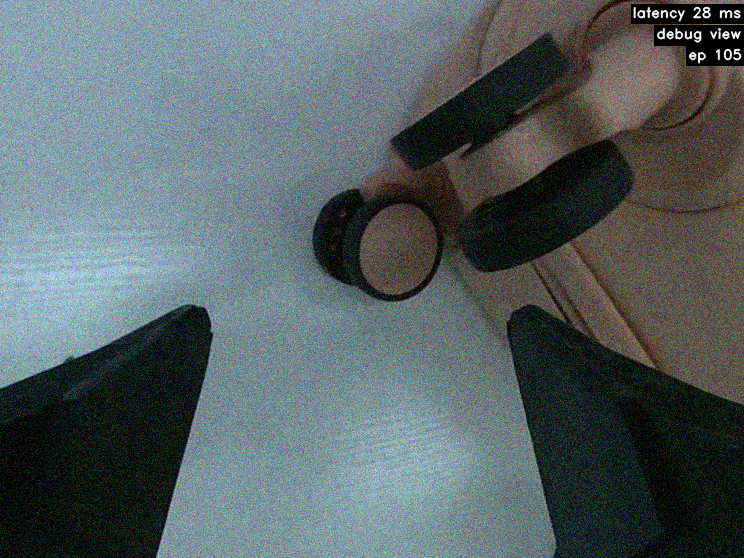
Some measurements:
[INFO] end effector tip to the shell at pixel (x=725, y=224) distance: 11.4 cm
